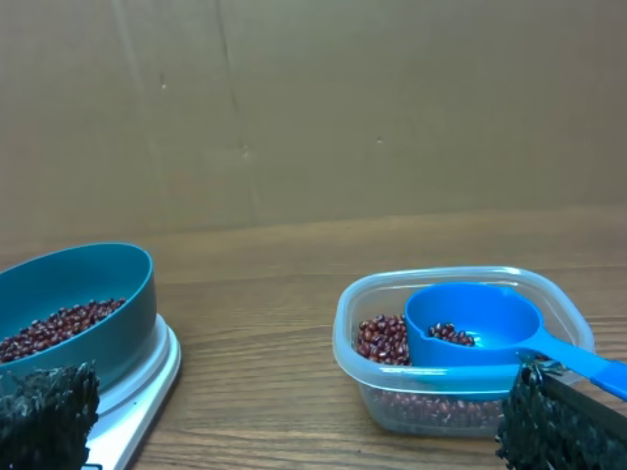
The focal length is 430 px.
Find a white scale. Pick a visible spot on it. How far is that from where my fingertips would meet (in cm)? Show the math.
Where the fingertips would meet: at (305, 388), depth ≈ 9.5 cm
White scale: at (133, 398), depth ≈ 32.3 cm
Forward = object depth − fingertip depth = 32.3 − 9.5 = 22.8 cm
Right of the fingertips ≈ -13.2 cm
Down from the fingertips ≈ 9.2 cm
Distance = √(forward² + right² + down²) = √(22.8² + (-13.2)² + 9.2²) = 27.9 cm
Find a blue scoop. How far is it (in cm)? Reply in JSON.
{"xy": [487, 311], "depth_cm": 31.8}
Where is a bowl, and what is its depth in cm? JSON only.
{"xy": [84, 273], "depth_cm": 40.1}
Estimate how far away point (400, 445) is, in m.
0.282
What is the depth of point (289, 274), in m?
0.507
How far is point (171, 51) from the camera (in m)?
0.566
